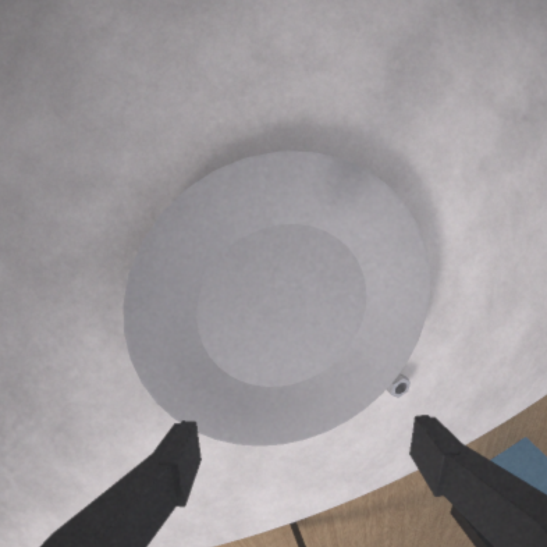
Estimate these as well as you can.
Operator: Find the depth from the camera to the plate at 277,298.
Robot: 243 mm.
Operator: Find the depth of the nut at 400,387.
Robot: 321 mm.
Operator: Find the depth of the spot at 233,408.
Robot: 262 mm.
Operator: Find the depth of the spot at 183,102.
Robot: 174 mm.
